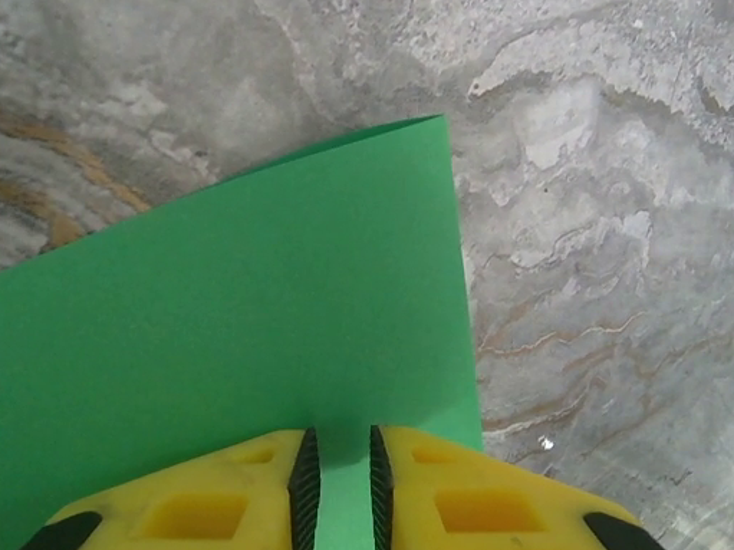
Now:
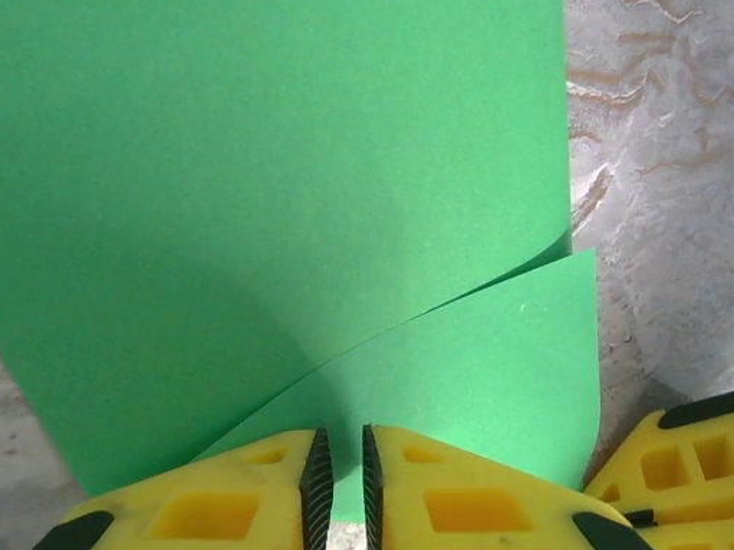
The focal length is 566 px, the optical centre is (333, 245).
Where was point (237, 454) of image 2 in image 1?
on the gripper
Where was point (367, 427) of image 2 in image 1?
on the gripper
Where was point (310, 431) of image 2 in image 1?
on the gripper
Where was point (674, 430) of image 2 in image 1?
out of view
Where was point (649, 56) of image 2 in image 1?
[592, 368]
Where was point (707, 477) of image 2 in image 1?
out of view
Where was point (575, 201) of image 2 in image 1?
hidden
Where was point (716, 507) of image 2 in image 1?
out of view
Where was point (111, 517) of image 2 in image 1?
on the gripper
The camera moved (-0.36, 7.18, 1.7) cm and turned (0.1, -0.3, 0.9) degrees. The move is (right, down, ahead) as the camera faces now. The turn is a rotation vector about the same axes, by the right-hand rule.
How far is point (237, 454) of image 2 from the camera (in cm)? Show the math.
In image 1: it moves with the camera, so can't triangulate
Depth ≈ 7.7 cm
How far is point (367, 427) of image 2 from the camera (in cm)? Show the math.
In image 1: it moves with the camera, so can't triangulate
Depth ≈ 8.6 cm
